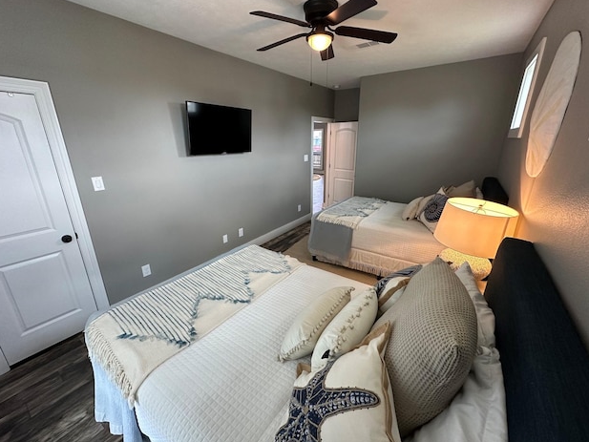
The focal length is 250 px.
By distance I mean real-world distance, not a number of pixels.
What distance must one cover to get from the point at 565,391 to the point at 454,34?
298cm

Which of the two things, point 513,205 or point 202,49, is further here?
point 202,49

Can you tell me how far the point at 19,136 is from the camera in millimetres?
1670

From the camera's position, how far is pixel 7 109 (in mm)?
1603

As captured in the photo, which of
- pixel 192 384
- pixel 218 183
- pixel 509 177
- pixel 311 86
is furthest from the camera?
pixel 311 86

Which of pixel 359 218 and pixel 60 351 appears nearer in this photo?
pixel 60 351

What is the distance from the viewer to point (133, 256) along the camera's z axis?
2407 mm

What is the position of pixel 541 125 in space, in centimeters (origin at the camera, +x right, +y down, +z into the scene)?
(149, -58, 147)

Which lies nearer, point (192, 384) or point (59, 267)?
point (192, 384)

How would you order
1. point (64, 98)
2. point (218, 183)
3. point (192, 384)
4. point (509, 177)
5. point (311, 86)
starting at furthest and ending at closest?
point (311, 86)
point (218, 183)
point (509, 177)
point (64, 98)
point (192, 384)

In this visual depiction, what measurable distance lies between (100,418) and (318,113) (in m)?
4.79

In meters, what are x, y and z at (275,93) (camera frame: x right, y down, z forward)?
(-0.28, -1.90, 3.62)

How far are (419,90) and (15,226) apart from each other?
184 inches

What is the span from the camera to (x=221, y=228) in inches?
129

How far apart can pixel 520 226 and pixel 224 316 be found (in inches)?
77.3

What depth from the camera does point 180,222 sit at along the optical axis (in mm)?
2771

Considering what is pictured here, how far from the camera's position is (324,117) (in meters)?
4.82

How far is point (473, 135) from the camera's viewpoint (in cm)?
338

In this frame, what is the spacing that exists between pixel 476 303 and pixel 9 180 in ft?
9.43

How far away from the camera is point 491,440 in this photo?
2.04ft

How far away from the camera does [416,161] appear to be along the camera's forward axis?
3.85 meters

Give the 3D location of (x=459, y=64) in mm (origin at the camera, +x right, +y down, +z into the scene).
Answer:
(2199, -2086, 3243)

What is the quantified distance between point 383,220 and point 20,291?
3379 mm
